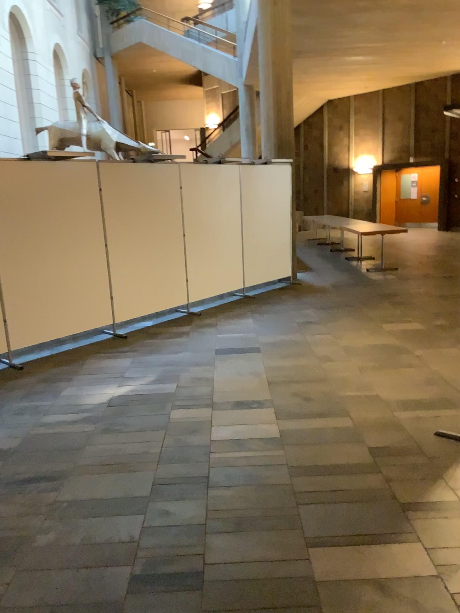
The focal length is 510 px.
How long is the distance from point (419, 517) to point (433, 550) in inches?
9.0

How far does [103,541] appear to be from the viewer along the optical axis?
91.9 inches

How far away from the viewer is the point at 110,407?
3.82 meters

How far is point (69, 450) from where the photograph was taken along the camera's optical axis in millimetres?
3201

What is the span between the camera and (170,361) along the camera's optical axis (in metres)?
4.85

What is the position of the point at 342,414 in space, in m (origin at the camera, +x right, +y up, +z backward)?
(0.79, -0.79, -3.53)

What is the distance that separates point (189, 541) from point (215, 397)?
1.68 m

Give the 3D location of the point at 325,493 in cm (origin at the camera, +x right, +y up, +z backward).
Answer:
(50, -99, -262)

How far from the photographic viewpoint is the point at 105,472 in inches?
115

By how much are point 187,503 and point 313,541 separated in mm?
680

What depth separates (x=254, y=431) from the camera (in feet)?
11.0

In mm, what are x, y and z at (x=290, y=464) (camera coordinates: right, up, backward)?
(348, -942, -2912)

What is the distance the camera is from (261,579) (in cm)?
206

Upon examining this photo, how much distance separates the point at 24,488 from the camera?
2.81 metres

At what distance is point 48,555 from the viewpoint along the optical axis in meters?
2.26
